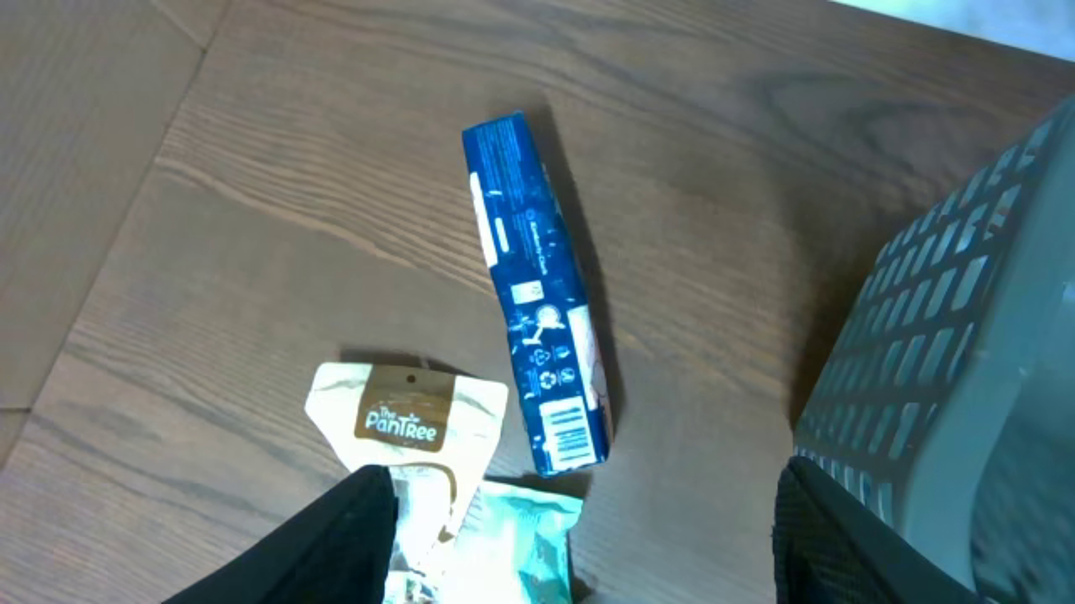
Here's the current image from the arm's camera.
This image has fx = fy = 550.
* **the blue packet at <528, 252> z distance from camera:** 40.4 cm.
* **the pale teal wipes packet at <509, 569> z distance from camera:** 39.3 cm.
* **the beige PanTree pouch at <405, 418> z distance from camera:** 42.4 cm.
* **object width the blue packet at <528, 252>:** 6.1 cm.
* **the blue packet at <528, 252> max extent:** 26.1 cm.
